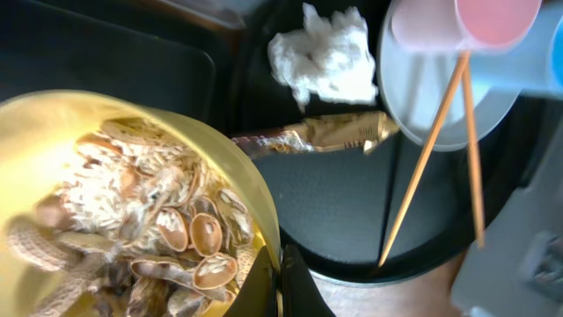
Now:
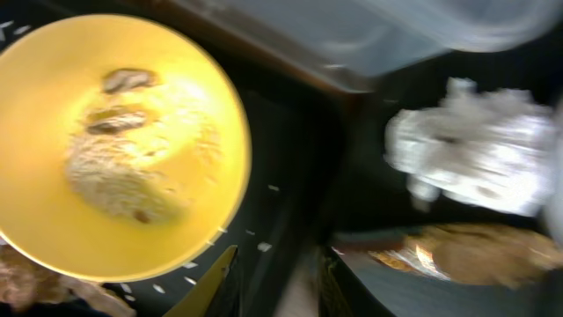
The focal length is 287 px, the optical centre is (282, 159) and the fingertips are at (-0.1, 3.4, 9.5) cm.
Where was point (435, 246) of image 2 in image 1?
[306, 130]
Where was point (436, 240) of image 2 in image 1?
[308, 126]
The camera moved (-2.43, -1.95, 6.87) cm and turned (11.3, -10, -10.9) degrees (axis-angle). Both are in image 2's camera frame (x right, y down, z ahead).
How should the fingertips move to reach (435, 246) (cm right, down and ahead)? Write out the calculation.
Same point in image 1: (306, 130)
Lens distortion: small
Without the rotation = (306, 130) rotated by (-11.3, 10, 10.9) degrees = (357, 197)
Parallax in x = 357 - 435 = -78 px
Pixels from centre = 357 - 282 = 75 px
Depth = (focal length * move right - pixels from centre * move ahead) / parallax = (287 * (-2.43) - 75 * 6.87) / (-78) = (-697.41 - 515.25) / (-78) = -1212.66 / (-78) = 15.5 cm
Right of the camera ≈ 8.4 cm
Down from the camera ≈ 4.8 cm
Offset = (right, down, depth) - fingertips = (8.4, 4.8, 15.5) - (-0.1, 3.4, 9.5) = (8.5, 1.4, 6.0) cm
Between the fingers? no
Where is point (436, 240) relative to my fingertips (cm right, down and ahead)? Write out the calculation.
Same point in image 1: (308, 126)
Lens distortion: small
Without the rotation = (308, 126) rotated by (-11.3, 10, 10.9) degrees = (360, 193)
Parallax in x = 360 - 436 = -76 px
Pixels from centre = 360 - 282 = 78 px
Depth = (focal length * move right - pixels from centre * move ahead) / parallax = (287 * (-2.43) - 78 * 6.87) / (-76) = (-697.41 - 535.86) / (-76) = -1233.27 / (-76) = 16.2 cm
Right of the camera ≈ 8.8 cm
Down from the camera ≈ 4.7 cm
Offset = (right, down, depth) - fingertips = (8.8, 4.7, 16.2) - (-0.1, 3.4, 9.5) = (8.9, 1.3, 6.7) cm
Between the fingers? no
